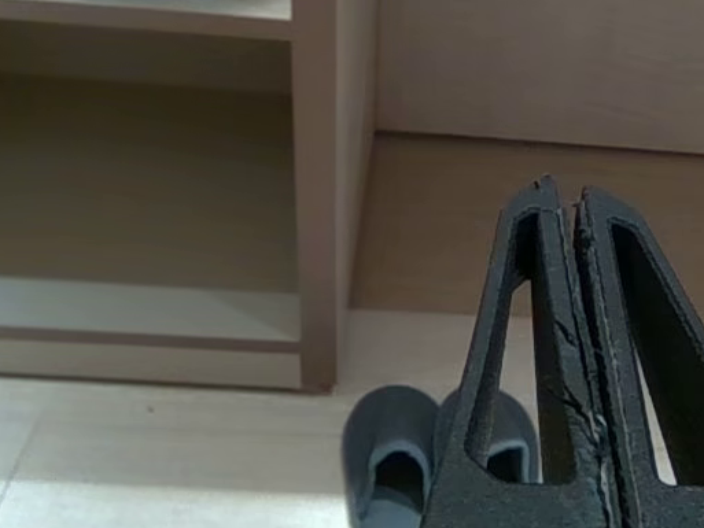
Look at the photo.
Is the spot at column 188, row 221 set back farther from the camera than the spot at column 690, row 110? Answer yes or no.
no

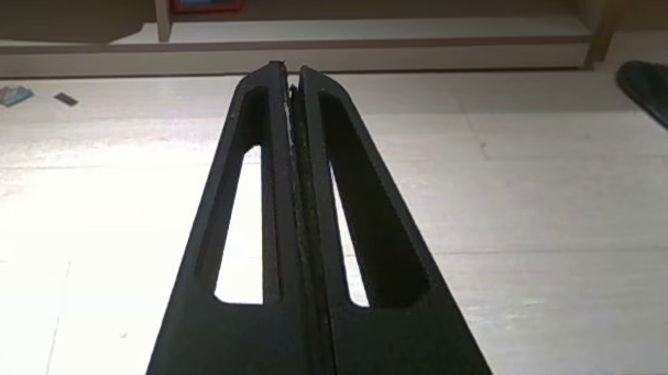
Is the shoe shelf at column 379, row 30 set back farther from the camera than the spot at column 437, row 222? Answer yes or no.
yes

